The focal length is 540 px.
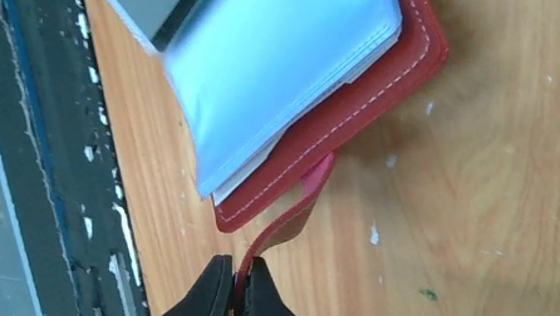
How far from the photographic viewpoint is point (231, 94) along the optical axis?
17.4 cm

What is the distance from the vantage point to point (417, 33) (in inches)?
5.21

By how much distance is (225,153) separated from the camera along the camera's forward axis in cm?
17.2

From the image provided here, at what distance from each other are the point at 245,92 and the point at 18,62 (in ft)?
0.609

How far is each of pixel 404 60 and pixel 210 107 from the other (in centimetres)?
7.2

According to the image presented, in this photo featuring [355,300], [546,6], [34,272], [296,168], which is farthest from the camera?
[34,272]

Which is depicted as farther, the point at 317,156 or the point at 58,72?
the point at 58,72

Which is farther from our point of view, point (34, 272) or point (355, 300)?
point (34, 272)

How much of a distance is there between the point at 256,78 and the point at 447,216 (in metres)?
0.071

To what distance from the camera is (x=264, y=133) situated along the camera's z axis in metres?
0.159

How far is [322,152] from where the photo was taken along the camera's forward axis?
0.152m

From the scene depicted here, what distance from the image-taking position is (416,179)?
16.7 cm

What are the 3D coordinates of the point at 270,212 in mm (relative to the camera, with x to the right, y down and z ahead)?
(-4, 21, 205)

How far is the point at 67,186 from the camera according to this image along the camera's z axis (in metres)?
0.299

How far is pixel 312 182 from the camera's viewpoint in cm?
15.8

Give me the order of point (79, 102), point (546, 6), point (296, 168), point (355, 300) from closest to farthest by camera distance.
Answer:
point (546, 6)
point (296, 168)
point (355, 300)
point (79, 102)

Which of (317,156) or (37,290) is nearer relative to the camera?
(317,156)

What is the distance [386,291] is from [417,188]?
39mm

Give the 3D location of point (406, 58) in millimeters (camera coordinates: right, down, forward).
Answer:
(30, -24, 133)

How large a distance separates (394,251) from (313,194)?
0.130ft

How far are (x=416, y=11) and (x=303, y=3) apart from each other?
0.034 m

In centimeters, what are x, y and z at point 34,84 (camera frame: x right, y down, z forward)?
(-13.5, -4.0, 29.6)

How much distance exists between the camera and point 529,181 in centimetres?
14.6
